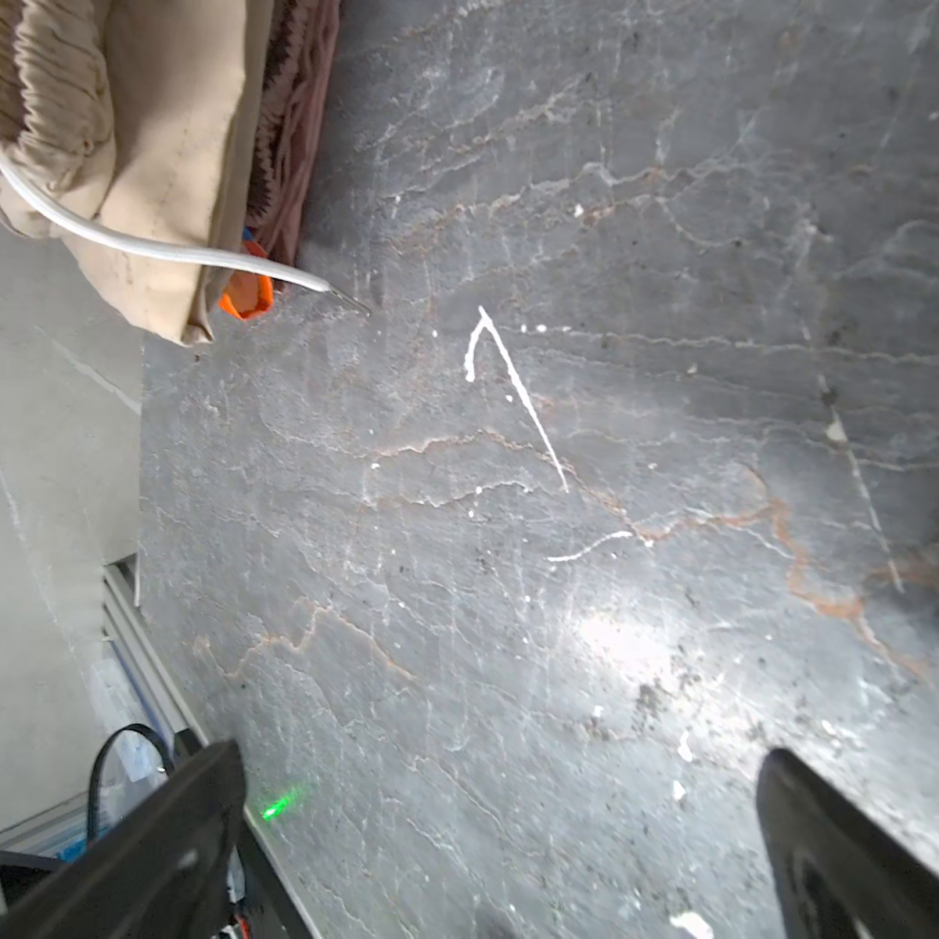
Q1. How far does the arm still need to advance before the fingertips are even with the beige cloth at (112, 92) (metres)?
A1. Approx. 0.163 m.

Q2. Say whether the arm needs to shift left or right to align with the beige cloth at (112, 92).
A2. Looks like left.

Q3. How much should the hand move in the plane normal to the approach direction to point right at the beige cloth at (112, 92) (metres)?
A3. Move the gripper 0.135 m to the left and 0.115 m up.

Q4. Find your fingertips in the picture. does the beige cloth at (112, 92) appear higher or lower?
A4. In the picture, the beige cloth at (112, 92) appears higher than the fingertips.

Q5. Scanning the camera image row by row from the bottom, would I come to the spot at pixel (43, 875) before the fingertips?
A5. Yes.

